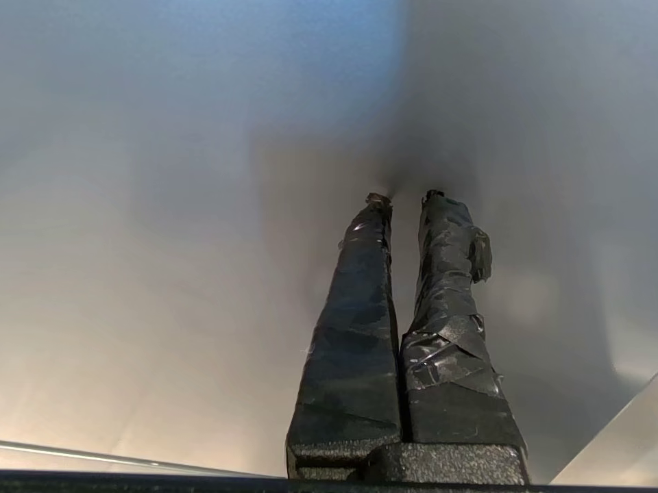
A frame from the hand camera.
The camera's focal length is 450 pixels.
Operator: I want to know how far the grey panel located at (109, 240) is from point (647, 441). Report lengths in centimeters. Number only.
Robot: 61.0
Operator: What's the camera's distance to the grey panel located at (109, 240)? Report lengths in centimeters. Number only.
Robot: 16.0
Operator: How far is point (545, 96) to point (163, 197)? Report lengths in centimeters. Number only.
Robot: 11.2
Operator: From this vantage point, how far off is point (396, 91)? Report lengths in centimeters. Number only.
Robot: 10.8
Operator: Distance to point (493, 324) exceeds distance to point (163, 197) by how much? Report lengths in centimeters. Number only.
Robot: 2.4
Operator: the depth at point (545, 96)? Report lengths in centimeters. Number only.
Robot: 10.4
Operator: Kindly provide the distance between point (396, 91) and point (491, 52). Report lengths in centimeters. Number only.
Robot: 2.3
Operator: Need to know how much deeper point (77, 337) is than point (491, 52). Report lengths in centimeters. Number only.
Robot: 11.3
